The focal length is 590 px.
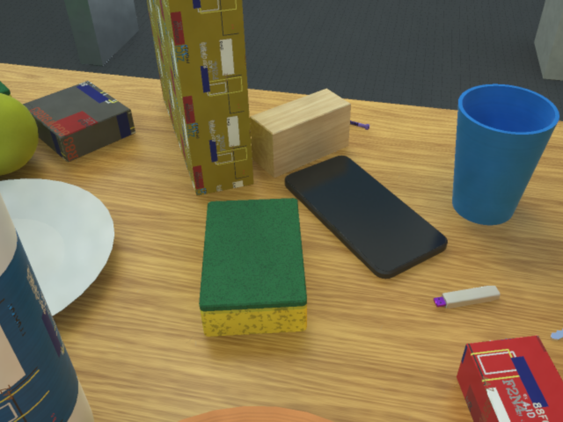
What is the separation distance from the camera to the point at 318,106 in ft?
1.793

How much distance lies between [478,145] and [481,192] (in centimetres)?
4.5

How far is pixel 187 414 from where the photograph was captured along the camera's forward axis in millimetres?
363

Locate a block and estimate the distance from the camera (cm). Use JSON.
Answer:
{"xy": [300, 132], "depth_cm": 53.1}

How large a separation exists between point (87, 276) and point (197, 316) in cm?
8.6

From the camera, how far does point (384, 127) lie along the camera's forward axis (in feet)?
1.997

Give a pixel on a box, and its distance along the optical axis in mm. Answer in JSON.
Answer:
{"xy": [80, 120], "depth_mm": 573}

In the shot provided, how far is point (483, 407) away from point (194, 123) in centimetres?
30.0

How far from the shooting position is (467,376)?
35.6 centimetres

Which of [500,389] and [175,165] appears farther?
[175,165]

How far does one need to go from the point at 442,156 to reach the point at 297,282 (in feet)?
0.797

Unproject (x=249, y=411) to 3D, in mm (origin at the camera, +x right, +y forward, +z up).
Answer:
(-19, 343, -116)

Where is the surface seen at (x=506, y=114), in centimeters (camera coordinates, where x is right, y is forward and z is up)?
(18.8, 48.3, 8.1)

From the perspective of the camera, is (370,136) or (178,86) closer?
(178,86)

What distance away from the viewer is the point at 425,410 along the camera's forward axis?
0.360 meters

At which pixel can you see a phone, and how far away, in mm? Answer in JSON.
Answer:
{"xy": [366, 216], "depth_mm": 488}

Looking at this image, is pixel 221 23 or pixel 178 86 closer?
pixel 221 23

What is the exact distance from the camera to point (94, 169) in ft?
1.838

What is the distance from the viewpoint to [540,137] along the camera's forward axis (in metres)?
0.423

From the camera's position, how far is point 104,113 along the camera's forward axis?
582mm
